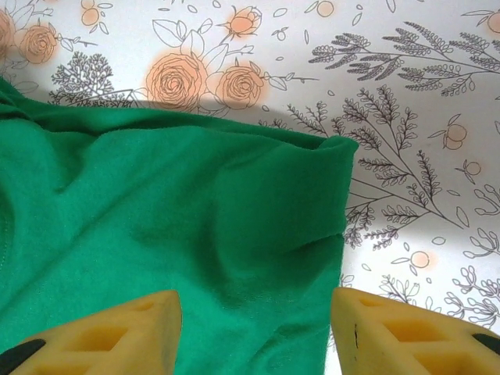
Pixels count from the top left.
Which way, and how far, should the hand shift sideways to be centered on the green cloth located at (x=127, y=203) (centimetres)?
left: 6.5 centimeters
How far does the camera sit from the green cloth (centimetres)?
15.6 centimeters
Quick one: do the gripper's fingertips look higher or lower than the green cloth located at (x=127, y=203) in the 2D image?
lower
